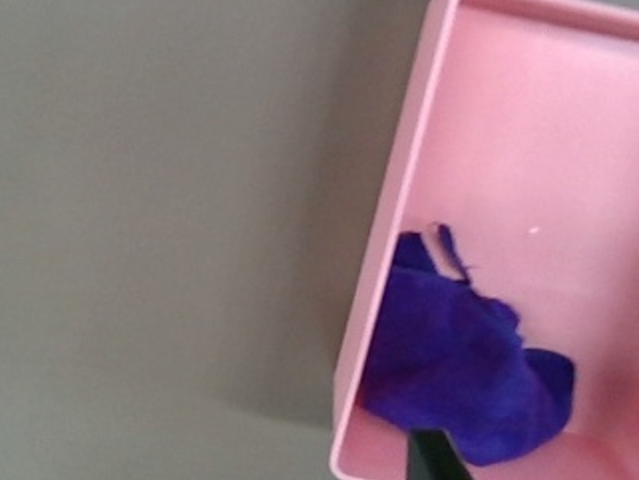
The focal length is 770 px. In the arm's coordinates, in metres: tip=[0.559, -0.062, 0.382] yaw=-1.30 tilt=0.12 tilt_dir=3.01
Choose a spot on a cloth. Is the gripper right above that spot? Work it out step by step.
Cloth: at (462, 371)
Going straight down, the gripper lands at: (243, 127)
Error right in the image ≈ 0.151 m
Error up in the image ≈ -0.163 m
Image right, in the arm's axes = (cos(yaw), sin(yaw)) = (cos(-1.30), sin(-1.30)) = (0.267, -0.964)
Image up, in the arm's axes = (-sin(yaw), cos(yaw)) = (0.964, 0.267)
Move = error right * image right + error up * image up = 0.151 * (0.267, -0.964) + (-0.163) * (0.964, 0.267) = (-0.117, -0.189) m
Target = tip + move = (0.559, -0.062) + (-0.117, -0.189) = (0.442, -0.251) m
Distance to move = sqrt((-0.117)^2 + (-0.189)^2) = 0.222 m
Lined up (within 0.02 m)? 0.222 >= 0.02, so no
